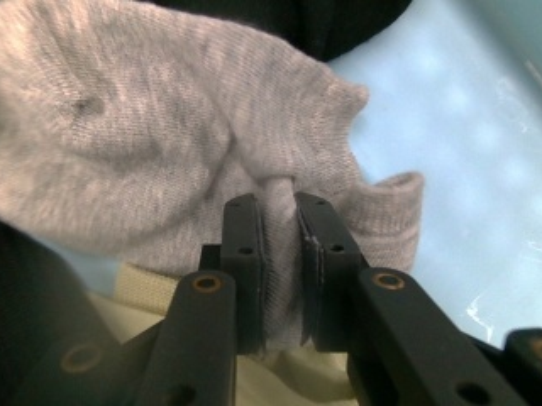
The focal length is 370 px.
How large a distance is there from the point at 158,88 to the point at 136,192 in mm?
24

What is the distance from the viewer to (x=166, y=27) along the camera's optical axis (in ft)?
0.258

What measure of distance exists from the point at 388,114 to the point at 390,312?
75mm

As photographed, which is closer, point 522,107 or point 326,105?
point 326,105

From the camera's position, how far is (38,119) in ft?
0.257

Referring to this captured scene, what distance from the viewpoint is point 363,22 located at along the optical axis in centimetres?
8.8

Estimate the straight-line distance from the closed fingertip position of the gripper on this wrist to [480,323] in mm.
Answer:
80

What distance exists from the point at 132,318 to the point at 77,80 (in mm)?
58

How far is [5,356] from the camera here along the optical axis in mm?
83

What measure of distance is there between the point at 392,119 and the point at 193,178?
6.8 centimetres

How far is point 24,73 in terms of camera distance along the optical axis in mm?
77

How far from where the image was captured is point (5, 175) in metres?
0.081

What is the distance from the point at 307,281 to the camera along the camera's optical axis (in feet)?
0.264

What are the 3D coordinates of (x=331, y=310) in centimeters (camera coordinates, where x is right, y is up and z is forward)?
(1.2, -2.2, 7.6)

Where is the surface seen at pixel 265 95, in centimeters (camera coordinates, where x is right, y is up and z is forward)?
(-0.2, 2.5, 8.6)

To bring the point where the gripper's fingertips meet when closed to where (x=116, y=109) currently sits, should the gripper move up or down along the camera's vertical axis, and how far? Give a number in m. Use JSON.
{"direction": "up", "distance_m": 0.028}

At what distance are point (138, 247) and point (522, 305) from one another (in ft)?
0.414

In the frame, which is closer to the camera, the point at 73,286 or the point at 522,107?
the point at 73,286

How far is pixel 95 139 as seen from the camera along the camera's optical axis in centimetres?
7.9

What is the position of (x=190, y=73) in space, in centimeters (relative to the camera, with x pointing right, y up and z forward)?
(-1.9, 3.0, 8.3)

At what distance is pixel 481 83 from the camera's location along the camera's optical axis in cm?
12.0

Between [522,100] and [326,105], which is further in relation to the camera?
[522,100]

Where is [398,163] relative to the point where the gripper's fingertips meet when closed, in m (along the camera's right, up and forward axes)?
(0.041, 0.019, 0.008)

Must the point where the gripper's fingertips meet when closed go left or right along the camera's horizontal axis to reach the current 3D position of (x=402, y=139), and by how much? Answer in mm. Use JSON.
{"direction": "right", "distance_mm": 42}

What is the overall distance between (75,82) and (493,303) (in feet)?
0.466
